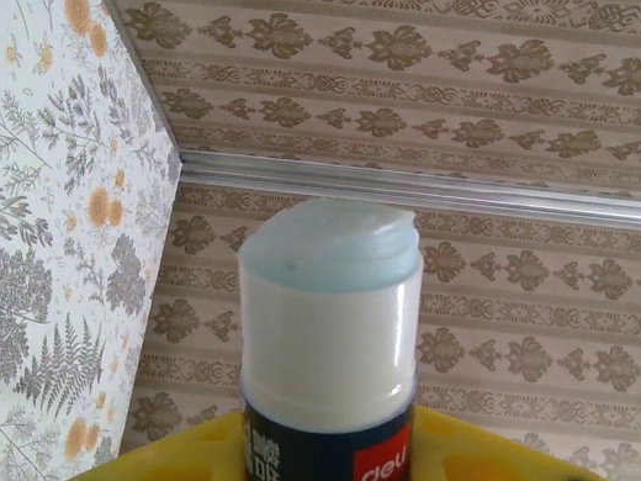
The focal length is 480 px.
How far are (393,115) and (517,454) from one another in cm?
62.7

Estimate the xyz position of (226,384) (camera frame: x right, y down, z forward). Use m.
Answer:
(-0.139, 0.211, 0.698)

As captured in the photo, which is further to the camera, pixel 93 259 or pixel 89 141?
pixel 93 259

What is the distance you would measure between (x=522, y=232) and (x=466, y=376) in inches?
10.23

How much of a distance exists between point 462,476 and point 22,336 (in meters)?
0.408

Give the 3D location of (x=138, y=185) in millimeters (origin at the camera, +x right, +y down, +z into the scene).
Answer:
(-223, -67, 587)

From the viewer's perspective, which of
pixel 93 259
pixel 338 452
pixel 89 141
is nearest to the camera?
pixel 338 452

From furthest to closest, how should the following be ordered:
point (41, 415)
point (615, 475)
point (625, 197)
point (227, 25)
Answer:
point (625, 197) → point (615, 475) → point (227, 25) → point (41, 415)

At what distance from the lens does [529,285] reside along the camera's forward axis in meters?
0.768

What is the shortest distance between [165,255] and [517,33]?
57.6 cm

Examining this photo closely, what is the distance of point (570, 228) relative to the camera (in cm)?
80.2

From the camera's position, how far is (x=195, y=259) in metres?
0.767

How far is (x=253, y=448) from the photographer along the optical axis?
0.214 ft

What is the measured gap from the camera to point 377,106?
0.646m

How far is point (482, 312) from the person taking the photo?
75.1cm

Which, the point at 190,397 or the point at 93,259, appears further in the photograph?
the point at 190,397

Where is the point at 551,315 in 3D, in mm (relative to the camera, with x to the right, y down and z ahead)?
(364, 118, 752)

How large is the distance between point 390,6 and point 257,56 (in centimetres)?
17.0

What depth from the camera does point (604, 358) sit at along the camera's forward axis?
2.398 feet

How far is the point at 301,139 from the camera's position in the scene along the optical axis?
738mm

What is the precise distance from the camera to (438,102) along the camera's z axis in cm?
62.5

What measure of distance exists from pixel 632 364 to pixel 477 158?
397 millimetres

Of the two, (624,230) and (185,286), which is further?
(624,230)
